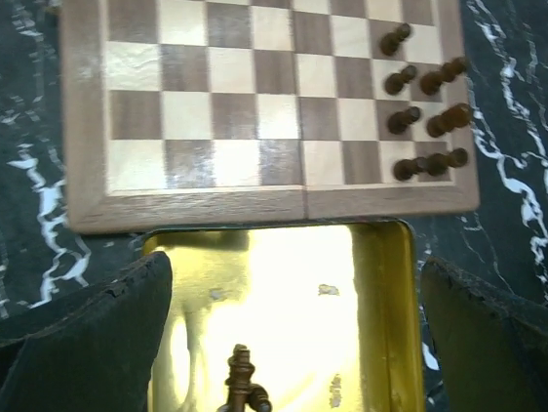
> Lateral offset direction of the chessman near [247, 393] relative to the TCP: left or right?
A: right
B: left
B
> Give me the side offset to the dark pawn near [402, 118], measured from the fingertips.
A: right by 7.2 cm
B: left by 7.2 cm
A
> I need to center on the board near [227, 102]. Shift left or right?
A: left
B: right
A
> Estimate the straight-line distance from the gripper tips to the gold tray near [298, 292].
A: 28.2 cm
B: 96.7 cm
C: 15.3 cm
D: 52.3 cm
C
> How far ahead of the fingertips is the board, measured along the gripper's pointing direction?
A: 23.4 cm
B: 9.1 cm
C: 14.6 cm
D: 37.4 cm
C
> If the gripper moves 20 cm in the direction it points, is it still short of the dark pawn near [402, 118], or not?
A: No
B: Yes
A
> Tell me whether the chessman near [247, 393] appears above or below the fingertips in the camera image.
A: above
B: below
B
